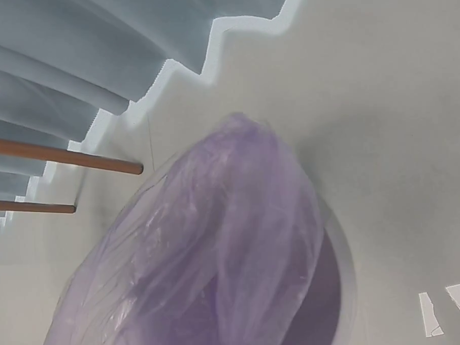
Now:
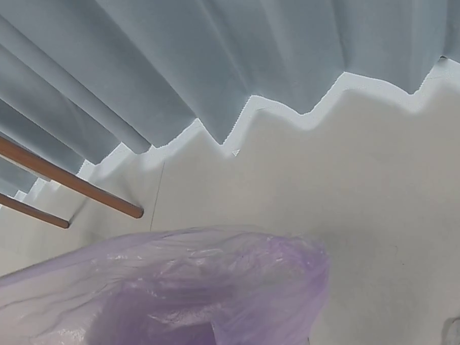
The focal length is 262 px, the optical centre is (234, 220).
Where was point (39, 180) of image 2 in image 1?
[32, 178]
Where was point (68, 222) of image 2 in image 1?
[73, 206]
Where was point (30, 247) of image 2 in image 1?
[46, 250]
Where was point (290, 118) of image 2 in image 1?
[260, 28]
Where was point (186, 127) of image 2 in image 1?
[159, 70]
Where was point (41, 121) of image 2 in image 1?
[14, 116]
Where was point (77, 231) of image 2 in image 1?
[85, 211]
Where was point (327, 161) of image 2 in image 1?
[309, 58]
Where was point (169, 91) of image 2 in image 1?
[131, 39]
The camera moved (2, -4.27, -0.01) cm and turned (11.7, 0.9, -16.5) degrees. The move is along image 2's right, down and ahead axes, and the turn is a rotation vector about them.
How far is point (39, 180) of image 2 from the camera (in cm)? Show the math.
In image 1: (32, 178)
Lens distortion: too large to triangulate
Estimated depth ≈ 96.8 cm
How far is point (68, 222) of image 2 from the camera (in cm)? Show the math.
In image 1: (73, 206)
Lens distortion: too large to triangulate
Estimated depth ≈ 78.0 cm
